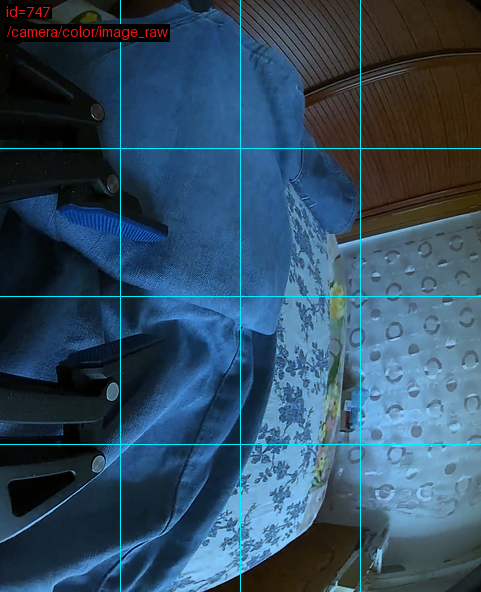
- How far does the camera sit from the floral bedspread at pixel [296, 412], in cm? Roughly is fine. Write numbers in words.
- Twenty-eight centimetres
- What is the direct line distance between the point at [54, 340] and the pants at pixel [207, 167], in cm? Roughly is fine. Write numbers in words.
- Thirteen centimetres
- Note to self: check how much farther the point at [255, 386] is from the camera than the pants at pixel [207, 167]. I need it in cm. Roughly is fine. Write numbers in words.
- Six centimetres
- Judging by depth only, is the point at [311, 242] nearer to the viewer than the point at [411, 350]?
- Yes
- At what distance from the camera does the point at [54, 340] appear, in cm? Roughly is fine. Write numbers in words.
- Nine centimetres
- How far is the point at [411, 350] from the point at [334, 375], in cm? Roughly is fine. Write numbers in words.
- Ninety centimetres
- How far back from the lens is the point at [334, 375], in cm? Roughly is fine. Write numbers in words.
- One hundred ten centimetres
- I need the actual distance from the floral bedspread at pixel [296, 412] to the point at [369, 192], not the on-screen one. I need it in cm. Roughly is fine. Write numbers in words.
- One hundred seven centimetres
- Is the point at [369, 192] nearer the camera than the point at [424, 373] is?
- Yes
